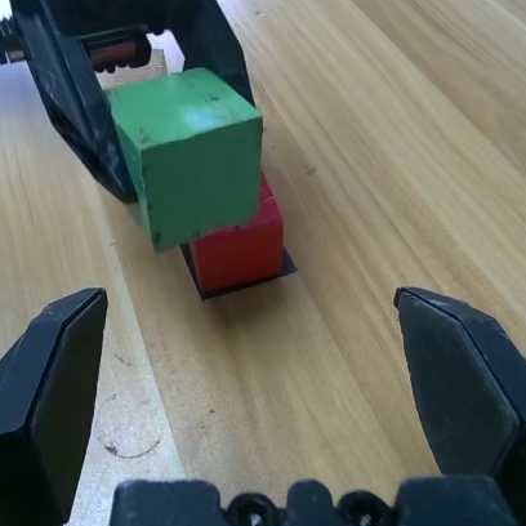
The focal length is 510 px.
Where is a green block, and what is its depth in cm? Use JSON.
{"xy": [188, 132], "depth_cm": 15.0}
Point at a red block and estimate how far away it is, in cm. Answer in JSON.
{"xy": [244, 254], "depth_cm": 22.8}
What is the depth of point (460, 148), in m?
0.285
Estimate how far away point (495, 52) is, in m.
0.331
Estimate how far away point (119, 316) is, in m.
0.238
